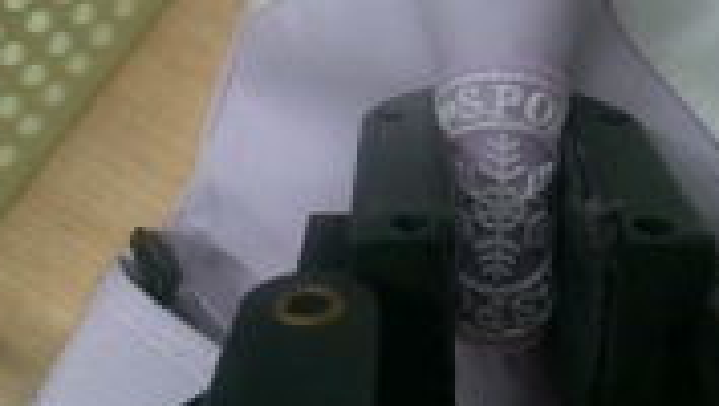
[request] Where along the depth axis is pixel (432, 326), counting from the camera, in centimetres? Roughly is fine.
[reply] 8
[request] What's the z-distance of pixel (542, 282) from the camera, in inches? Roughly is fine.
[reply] 4
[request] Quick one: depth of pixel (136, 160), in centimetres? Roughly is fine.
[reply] 35
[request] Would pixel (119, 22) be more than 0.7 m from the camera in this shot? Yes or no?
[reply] No.
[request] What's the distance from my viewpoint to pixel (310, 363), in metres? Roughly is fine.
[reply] 0.06
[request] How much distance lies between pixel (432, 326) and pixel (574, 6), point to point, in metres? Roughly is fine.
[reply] 0.04
